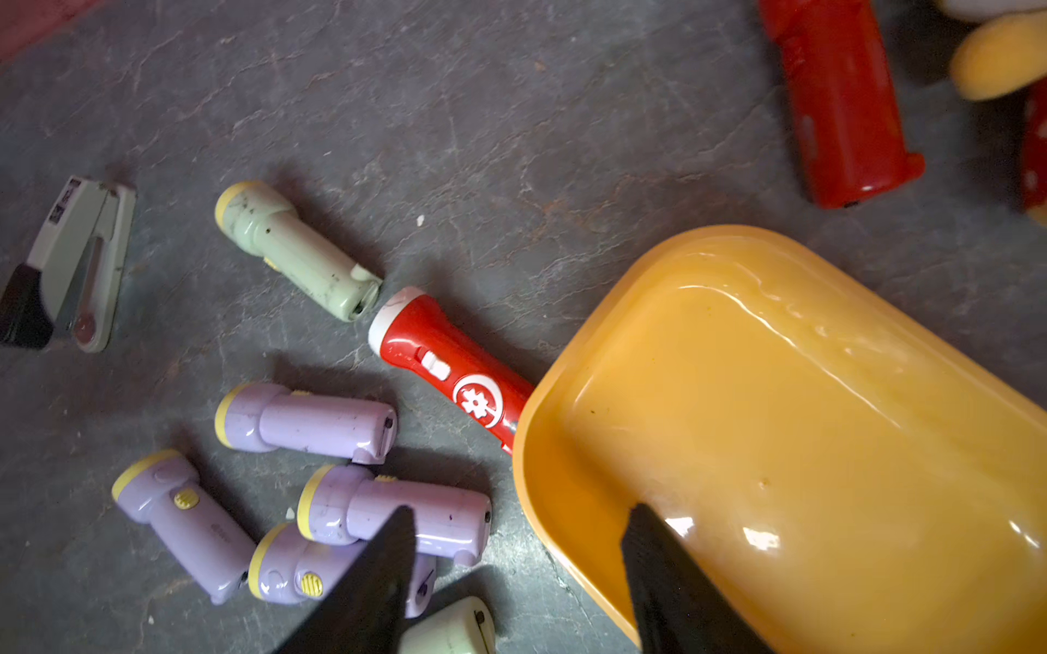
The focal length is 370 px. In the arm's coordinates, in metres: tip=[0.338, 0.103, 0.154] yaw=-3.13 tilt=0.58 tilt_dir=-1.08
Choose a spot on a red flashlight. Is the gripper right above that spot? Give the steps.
Red flashlight: at (453, 368)
Where the gripper would land: (584, 419)
Offset right in the image ≈ -0.073 m
Offset up in the image ≈ 0.030 m
Image right, in the arm's axes = (cos(yaw), sin(yaw)) = (cos(-3.13), sin(-3.13)) = (-1.000, -0.012)
Image up, in the arm's axes = (-sin(yaw), cos(yaw)) = (0.012, -1.000)
Move = offset right × image right + offset up × image up = -0.073 × (-1.000, -0.012) + 0.030 × (0.012, -1.000) = (0.073, -0.029) m
Target = tip + move = (0.338, 0.103) + (0.073, -0.029) = (0.411, 0.074) m
Length of the move = √(0.073² + (-0.029)²) = 0.079 m
Lined up (within 0.02 m)? 0.079 ≥ 0.02, so no
